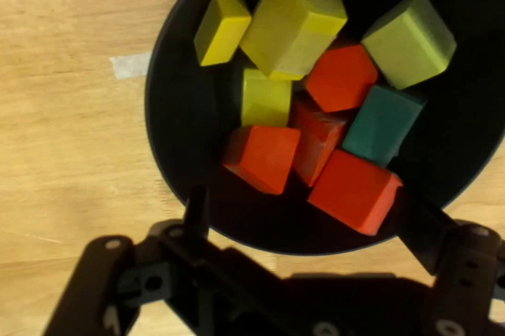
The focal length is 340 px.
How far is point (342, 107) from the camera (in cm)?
19.2
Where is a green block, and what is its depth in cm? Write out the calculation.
Pixel: (381, 123)
Edge pixels: (364, 158), (400, 91)
Apparent size = √((400 − 364)² + (158 − 91)²) = 76 px
Actual size ≈ 4.1 cm
Depth = focal length × actual size ÷ apparent size = 340 × 4.1 ÷ 76 = 18.3 cm
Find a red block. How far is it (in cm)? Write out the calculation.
Pixel: (349, 192)
Edge pixels: (338, 220), (371, 163)
Apparent size = √((371 − 338)² + (220 − 163)²) = 66 px
Actual size ≈ 3.7 cm
Depth = focal length × actual size ÷ apparent size = 340 × 3.7 ÷ 66 = 19.1 cm
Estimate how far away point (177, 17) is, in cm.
14.0
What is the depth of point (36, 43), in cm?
20.2
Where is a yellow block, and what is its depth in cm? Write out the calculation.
Pixel: (266, 100)
Edge pixels: (242, 97), (290, 100)
Apparent size = √((290 − 242)² + (100 − 97)²) = 48 px
Actual size ≈ 2.8 cm
Depth = focal length × actual size ÷ apparent size = 340 × 2.8 ÷ 48 = 19.8 cm
